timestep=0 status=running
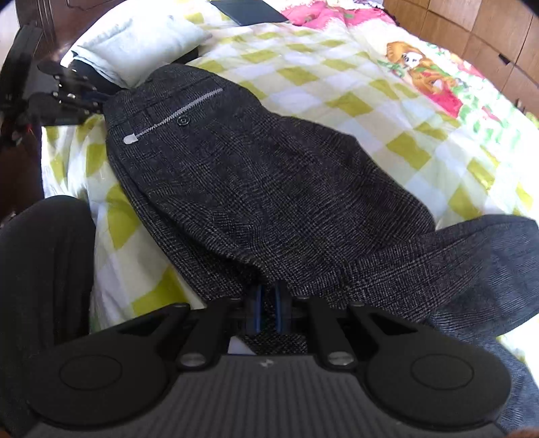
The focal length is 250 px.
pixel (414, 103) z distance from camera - 37 cm
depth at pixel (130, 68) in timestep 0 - 30 cm
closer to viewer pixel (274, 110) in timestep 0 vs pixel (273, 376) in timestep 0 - pixel (273, 376) in timestep 0
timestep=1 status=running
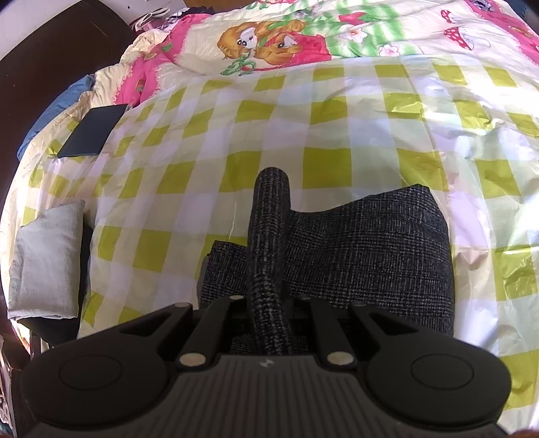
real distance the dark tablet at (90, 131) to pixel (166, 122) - 34 cm
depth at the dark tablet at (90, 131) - 56 cm
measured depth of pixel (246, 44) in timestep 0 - 42 cm
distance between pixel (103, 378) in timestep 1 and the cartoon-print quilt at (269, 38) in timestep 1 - 67 cm
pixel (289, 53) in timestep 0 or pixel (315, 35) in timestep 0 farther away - pixel (315, 35) in timestep 0
